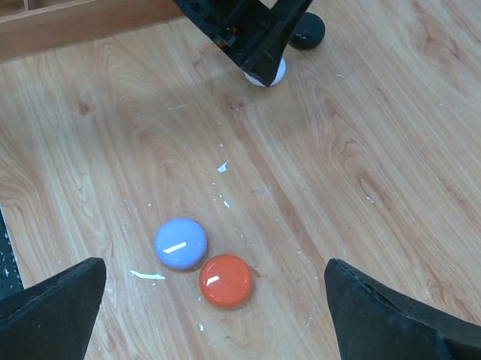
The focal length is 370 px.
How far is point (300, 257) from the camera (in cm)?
37.0
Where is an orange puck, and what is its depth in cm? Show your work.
Pixel: (225, 279)
Endpoints: (199, 281), (253, 281)
Apparent size = 253 - 199 = 54 px
True size: about 4.9 cm
Depth = focal length * true size / apparent size = 370 * 4.9 / 54 = 33.6 cm
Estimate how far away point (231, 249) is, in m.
0.37
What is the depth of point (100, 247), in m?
0.37
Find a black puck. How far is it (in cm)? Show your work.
Pixel: (310, 31)
Endpoints: (300, 49), (318, 17)
Apparent size = sqrt((318 - 300)^2 + (49 - 17)^2) = 37 px
True size: about 4.5 cm
Depth = focal length * true size / apparent size = 370 * 4.5 / 37 = 45.0 cm
